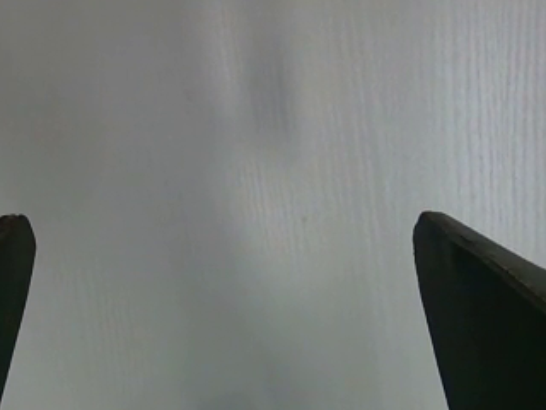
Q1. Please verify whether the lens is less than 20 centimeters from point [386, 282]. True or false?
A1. false

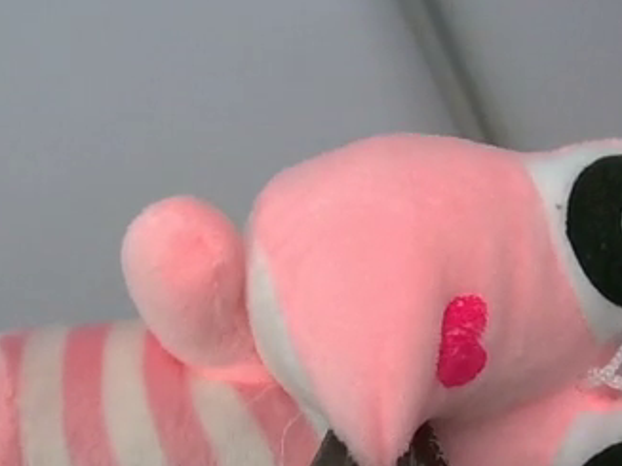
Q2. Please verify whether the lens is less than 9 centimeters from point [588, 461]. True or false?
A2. false

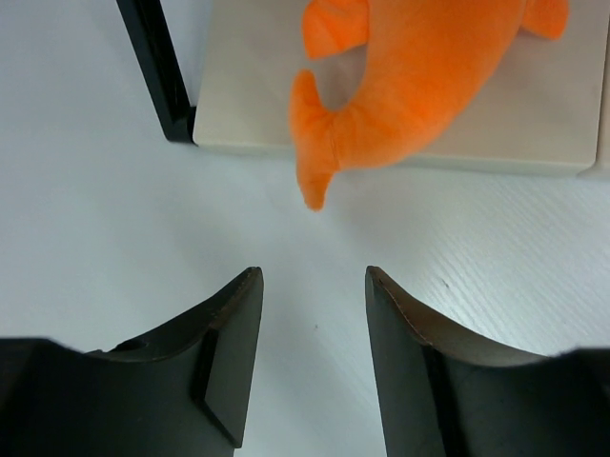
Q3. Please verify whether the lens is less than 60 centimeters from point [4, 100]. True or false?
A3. true

